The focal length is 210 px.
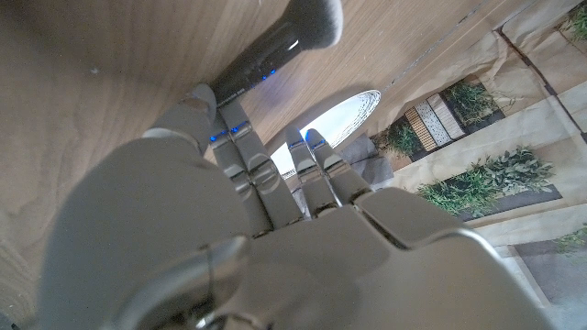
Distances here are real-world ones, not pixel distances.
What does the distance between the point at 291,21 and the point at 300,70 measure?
0.058 m

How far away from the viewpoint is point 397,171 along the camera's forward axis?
0.614 m

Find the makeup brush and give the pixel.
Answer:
(274, 43)

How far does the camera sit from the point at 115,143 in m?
0.129

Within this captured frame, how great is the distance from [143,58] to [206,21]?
1.32 inches

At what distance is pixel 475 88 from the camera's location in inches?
19.40

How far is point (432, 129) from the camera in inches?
21.79

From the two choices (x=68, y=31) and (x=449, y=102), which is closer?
(x=68, y=31)

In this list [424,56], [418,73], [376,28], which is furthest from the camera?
[418,73]

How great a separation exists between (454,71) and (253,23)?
61.1 cm

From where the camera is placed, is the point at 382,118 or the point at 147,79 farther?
the point at 382,118

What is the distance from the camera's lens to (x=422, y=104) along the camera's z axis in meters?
0.562

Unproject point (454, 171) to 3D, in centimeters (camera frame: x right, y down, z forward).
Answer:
(43.4, 0.5, 53.8)

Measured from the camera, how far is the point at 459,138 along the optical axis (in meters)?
0.522

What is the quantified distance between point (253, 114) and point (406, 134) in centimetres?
54.4

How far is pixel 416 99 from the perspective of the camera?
56.9cm

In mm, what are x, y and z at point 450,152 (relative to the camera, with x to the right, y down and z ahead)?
(423, -41, 536)

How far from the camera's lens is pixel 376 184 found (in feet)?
2.156
